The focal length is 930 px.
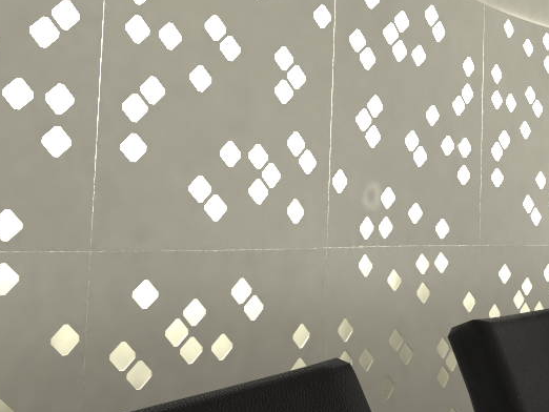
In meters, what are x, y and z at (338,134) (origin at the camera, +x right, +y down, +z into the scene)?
(0.14, -0.16, 2.06)

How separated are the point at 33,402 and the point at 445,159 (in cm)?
122

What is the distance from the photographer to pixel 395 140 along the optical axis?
221 centimetres

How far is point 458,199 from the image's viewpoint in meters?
2.40

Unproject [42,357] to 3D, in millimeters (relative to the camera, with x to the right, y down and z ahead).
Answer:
(-377, 246, 1581)

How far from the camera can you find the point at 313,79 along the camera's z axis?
6.57ft

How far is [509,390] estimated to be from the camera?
0.76m

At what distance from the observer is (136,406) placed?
1.71 m

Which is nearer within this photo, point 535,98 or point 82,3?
point 82,3

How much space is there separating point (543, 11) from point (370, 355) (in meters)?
1.25

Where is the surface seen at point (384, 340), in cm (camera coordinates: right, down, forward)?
(26, 31, 220)

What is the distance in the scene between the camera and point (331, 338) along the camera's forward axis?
2064 millimetres

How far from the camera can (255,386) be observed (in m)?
0.51

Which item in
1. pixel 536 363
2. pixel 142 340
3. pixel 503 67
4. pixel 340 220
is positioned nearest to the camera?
pixel 536 363

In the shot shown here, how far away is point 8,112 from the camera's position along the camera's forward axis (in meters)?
1.52

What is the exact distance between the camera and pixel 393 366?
2.22m

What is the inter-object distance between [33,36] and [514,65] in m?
1.47

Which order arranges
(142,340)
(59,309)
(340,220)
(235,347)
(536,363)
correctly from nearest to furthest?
(536,363)
(59,309)
(142,340)
(235,347)
(340,220)

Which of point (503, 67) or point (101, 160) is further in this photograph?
point (503, 67)

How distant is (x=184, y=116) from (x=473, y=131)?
0.97 meters

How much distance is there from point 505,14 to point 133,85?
4.27 ft

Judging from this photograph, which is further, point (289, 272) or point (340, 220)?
point (340, 220)

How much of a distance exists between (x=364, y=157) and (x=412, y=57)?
0.30m
